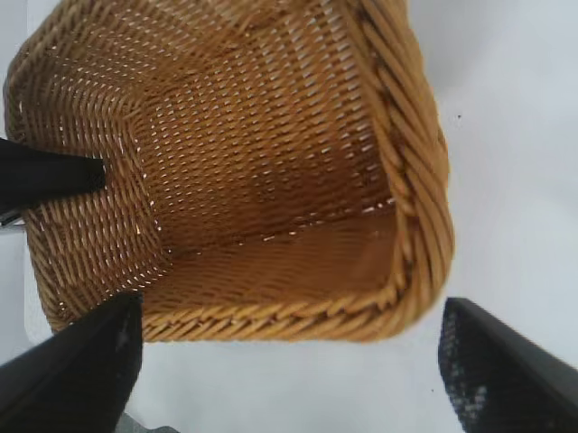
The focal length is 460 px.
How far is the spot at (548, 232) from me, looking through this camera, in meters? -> about 0.250 meters
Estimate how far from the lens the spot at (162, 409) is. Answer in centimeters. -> about 48.6 centimeters
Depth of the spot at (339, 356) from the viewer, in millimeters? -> about 337 millimeters
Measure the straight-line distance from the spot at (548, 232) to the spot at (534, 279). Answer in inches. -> about 1.1 inches
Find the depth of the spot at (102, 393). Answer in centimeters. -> about 9.8 centimeters
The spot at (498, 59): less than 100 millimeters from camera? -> no
